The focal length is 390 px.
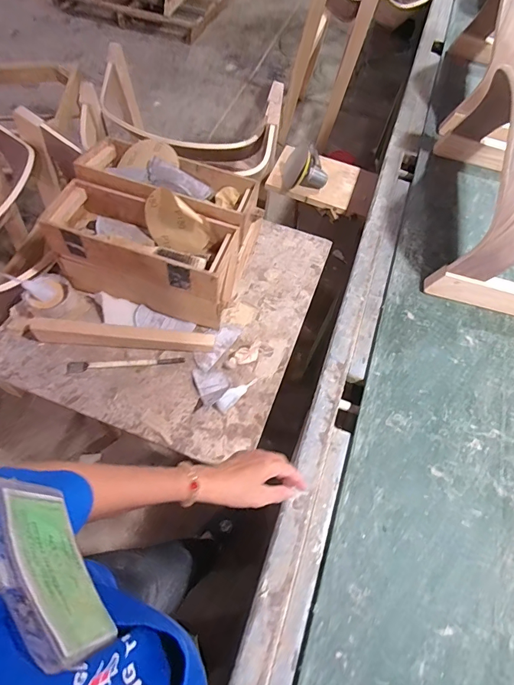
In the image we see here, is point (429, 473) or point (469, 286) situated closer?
point (429, 473)

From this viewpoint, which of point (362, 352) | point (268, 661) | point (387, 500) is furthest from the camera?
point (362, 352)

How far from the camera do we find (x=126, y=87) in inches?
47.06

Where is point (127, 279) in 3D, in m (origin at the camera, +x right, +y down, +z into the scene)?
(-0.239, -0.118, 0.720)

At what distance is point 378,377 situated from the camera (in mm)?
709

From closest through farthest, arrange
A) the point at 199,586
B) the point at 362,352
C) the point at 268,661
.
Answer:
the point at 268,661 → the point at 362,352 → the point at 199,586

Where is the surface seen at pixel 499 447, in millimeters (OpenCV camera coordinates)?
(414, 179, 663)

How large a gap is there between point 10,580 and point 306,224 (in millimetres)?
1731

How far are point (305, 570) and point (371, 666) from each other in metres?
0.135

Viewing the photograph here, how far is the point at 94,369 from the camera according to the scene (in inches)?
27.43

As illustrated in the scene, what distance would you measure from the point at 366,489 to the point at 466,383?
28.4 centimetres

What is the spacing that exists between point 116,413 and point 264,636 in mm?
398

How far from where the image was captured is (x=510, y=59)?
0.948 meters

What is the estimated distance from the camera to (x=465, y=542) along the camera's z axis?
0.589 meters

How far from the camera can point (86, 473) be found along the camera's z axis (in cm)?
38.0

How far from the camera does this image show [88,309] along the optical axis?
0.764 metres

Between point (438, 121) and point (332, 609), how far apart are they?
122.2 centimetres

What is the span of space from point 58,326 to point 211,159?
0.677 metres

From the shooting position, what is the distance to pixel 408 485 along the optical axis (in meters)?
0.625

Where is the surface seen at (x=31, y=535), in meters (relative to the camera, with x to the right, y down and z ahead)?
(-0.123, 0.105, 0.211)

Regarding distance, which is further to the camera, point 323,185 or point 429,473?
point 323,185

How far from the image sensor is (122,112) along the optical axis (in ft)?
4.122

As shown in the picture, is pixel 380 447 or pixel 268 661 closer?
pixel 268 661
